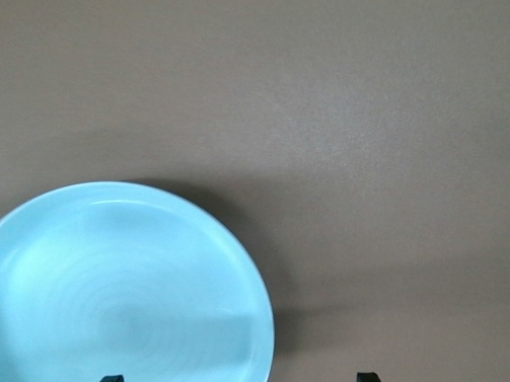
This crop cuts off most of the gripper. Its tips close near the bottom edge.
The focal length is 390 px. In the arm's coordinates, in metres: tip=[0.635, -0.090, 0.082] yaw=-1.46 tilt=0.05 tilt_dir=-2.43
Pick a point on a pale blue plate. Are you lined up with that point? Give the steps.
Pale blue plate: pixel (112, 318)
Going straight down, the gripper lands at: (245, 310)
Error right in the picture ≈ -0.087 m
Error up in the picture ≈ -0.004 m
Picture right, in the arm's axes = (cos(yaw), sin(yaw)) = (cos(-1.46), sin(-1.46)) = (0.111, -0.994)
Picture up, in the arm's axes = (-sin(yaw), cos(yaw)) = (0.994, 0.111)
Move = error right × picture right + error up × picture up = -0.087 × (0.111, -0.994) + (-0.004) × (0.994, 0.111) = (-0.014, 0.086) m
New position = tip + move = (0.635, -0.090) + (-0.014, 0.086) = (0.621, -0.004) m
Distance to move = √((-0.014)² + 0.086²) = 0.087 m
Lined up (within 0.02 m)? 0.087 ≥ 0.02, so no
